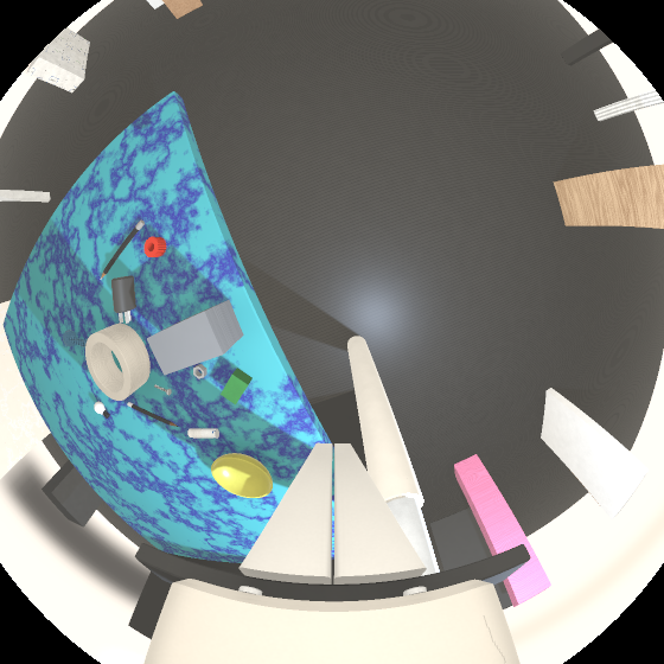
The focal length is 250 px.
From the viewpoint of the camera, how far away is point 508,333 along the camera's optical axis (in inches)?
45.48

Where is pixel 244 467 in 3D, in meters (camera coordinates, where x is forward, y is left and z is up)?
(0.340, 0.137, -0.213)

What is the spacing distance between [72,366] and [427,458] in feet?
5.683

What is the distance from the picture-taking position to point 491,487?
3.634 ft

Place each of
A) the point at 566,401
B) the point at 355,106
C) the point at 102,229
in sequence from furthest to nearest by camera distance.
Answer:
the point at 566,401
the point at 355,106
the point at 102,229

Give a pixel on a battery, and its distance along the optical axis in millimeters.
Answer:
[204,433], 310 millimeters

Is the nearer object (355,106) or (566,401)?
(355,106)

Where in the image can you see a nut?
(197, 372)

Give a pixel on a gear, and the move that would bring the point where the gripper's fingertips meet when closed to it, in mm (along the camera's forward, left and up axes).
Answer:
[159,247], offset (139, 203, 147)

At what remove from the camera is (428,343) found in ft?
3.833

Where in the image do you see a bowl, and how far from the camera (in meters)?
(242, 476), 0.346 meters

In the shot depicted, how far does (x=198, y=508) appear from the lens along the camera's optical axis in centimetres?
39.3

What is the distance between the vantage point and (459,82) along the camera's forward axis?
74.5cm

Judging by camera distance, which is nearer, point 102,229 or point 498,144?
point 102,229

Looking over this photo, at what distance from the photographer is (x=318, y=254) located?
105.0 cm

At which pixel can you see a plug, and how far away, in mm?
(123, 297), 237 mm

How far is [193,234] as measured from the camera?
0.245 metres

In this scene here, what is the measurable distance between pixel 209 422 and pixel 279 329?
0.843 metres

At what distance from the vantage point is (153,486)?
382 mm

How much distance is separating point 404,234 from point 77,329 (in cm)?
114.8

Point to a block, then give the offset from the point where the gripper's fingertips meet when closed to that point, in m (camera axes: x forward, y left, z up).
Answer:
(196,338), offset (0.121, 0.131, 0.041)

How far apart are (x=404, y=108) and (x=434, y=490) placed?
7.808 feet

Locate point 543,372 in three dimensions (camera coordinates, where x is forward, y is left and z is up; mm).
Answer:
(1234, -1398, -270)
